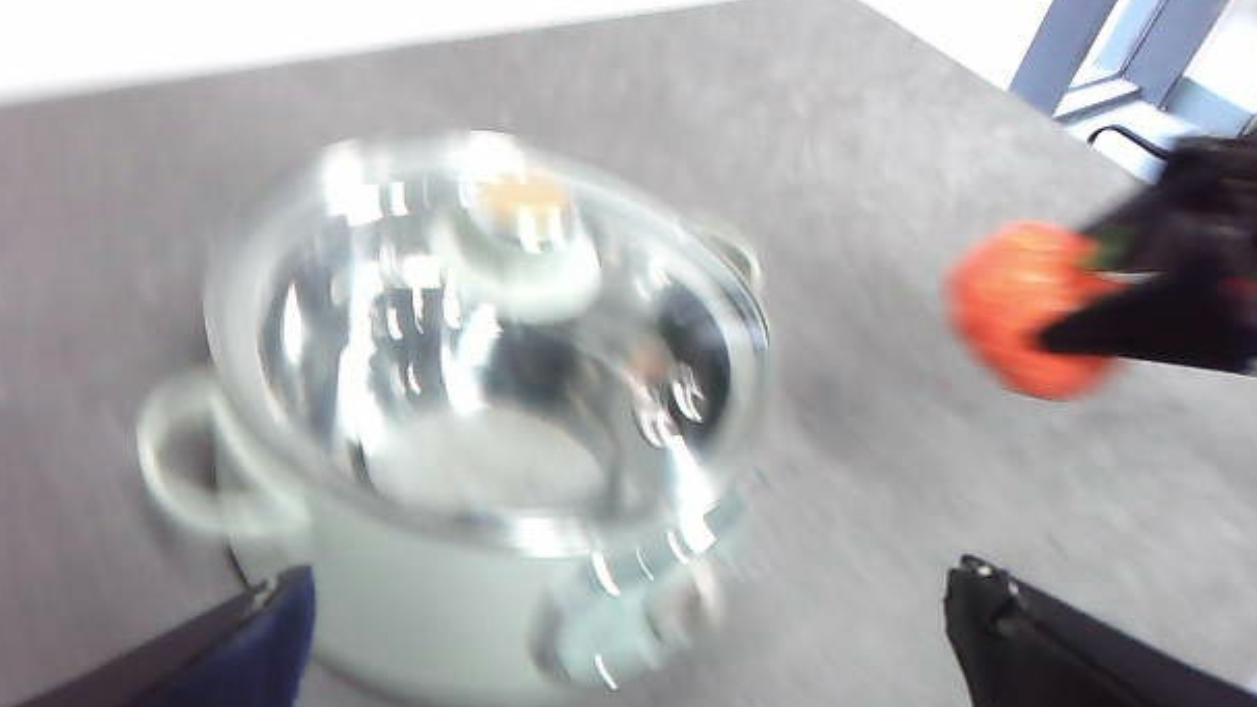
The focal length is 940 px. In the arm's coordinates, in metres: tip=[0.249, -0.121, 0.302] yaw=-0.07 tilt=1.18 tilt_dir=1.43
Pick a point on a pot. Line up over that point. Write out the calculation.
Pot: pixel (457, 527)
Going straight down, the gripper lands: below the image
Offset right in the image ≈ -0.034 m
Offset up in the image ≈ 0.130 m
Image right, in the arm's axes = (cos(yaw), sin(yaw)) = (cos(-0.07), sin(-0.07)) = (0.998, -0.070)
Image up, in the arm's axes = (-sin(yaw), cos(yaw)) = (0.070, 0.998)
Move = offset right × image right + offset up × image up = -0.034 × (0.998, -0.070) + 0.130 × (0.070, 0.998) = (-0.025, 0.132) m
Target = tip + move = (0.249, -0.121) + (-0.025, 0.132) = (0.224, 0.011) m
Distance to move = √((-0.025)² + 0.132²) = 0.134 m
Lined up before the move (within 0.02 m)? 0.134 ≥ 0.02, so no
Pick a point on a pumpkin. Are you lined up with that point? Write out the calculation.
Pumpkin: pixel (1015, 307)
Going straight down, the gripper lands: below the image
Offset right in the image ≈ 0.192 m
Offset up in the image ≈ 0.257 m
Image right, in the arm's axes = (cos(yaw), sin(yaw)) = (cos(-0.07), sin(-0.07)) = (0.998, -0.070)
Image up, in the arm's axes = (-sin(yaw), cos(yaw)) = (0.070, 0.998)
Move = offset right × image right + offset up × image up = 0.192 × (0.998, -0.070) + 0.257 × (0.070, 0.998) = (0.210, 0.243) m
Target = tip + move = (0.249, -0.121) + (0.210, 0.243) = (0.459, 0.122) m
Distance to move = √(0.210² + 0.243²) = 0.321 m
Lined up (within 0.02 m)? 0.321 ≥ 0.02, so no
